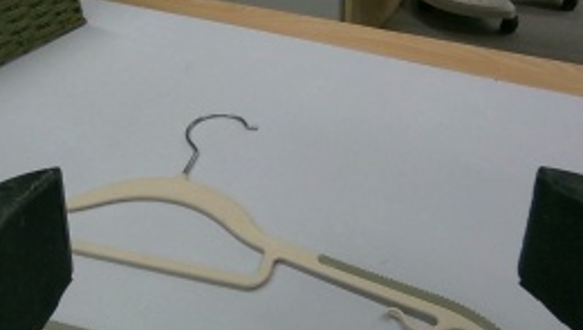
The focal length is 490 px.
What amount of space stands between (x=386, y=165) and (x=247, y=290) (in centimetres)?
13.1

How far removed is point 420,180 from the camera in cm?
31.6

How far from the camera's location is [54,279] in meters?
0.081

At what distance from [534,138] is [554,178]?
28.9cm

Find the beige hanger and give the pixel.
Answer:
[225, 223]

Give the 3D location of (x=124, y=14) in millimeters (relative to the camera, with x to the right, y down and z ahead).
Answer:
(-193, -173, 543)

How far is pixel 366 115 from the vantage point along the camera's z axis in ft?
1.226

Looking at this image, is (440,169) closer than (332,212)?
No

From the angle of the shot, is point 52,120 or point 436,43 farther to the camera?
point 436,43

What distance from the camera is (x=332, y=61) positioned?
442mm

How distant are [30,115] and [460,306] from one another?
34.7 cm

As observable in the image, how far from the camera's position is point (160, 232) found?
0.936ft

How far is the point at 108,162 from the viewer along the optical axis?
0.337 meters

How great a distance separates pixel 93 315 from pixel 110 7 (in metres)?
0.430

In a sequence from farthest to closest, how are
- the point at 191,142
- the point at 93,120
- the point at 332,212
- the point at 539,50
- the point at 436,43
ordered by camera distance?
the point at 539,50
the point at 436,43
the point at 93,120
the point at 191,142
the point at 332,212

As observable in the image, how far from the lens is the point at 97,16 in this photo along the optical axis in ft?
1.778

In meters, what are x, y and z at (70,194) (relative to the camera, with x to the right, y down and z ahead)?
(-0.146, 0.019, 0.312)

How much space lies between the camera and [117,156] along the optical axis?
1.121ft
